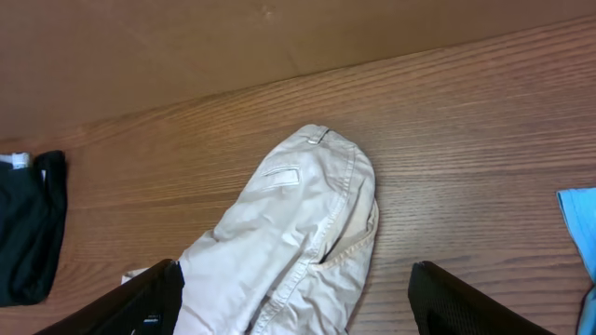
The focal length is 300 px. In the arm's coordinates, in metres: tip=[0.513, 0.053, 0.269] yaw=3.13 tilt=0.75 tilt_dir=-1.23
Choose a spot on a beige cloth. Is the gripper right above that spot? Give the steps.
Beige cloth: at (318, 196)
Spot straight below the gripper: (366, 257)
Gap right in the image: about -0.043 m
Gap up in the image: about 0.062 m
Image right, in the arm's axes = (cos(yaw), sin(yaw)) = (cos(3.13), sin(3.13)) = (-1.000, 0.012)
Image up, in the arm's axes = (-sin(yaw), cos(yaw)) = (-0.012, -1.000)
Move = gap right * image right + gap up * image up = -0.043 * (-1.000, 0.012) + 0.062 * (-0.012, -1.000) = (0.042, -0.063) m
Goal = tip + move = (0.513, 0.053) + (0.042, -0.063) = (0.555, -0.010) m
Length of the move = sqrt(0.042^2 + (-0.063)^2) = 0.076 m
Lined up (within 0.02 m)? 0.076 >= 0.02, so no
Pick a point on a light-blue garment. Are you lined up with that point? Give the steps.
Light-blue garment: at (575, 199)
Spot straight below the gripper: (366, 257)
Gap right in the image: about 0.204 m
Gap up in the image: about 0.056 m
Image right, in the arm's axes = (cos(yaw), sin(yaw)) = (cos(3.13), sin(3.13)) = (-1.000, 0.012)
Image up, in the arm's axes = (-sin(yaw), cos(yaw)) = (-0.012, -1.000)
Move = gap right * image right + gap up * image up = 0.204 * (-1.000, 0.012) + 0.056 * (-0.012, -1.000) = (-0.205, -0.054) m
Goal = tip + move = (0.513, 0.053) + (-0.205, -0.054) = (0.308, -0.001) m
Length of the move = sqrt((-0.205)^2 + (-0.054)^2) = 0.212 m
Lined up (within 0.02 m)? 0.212 >= 0.02, so no
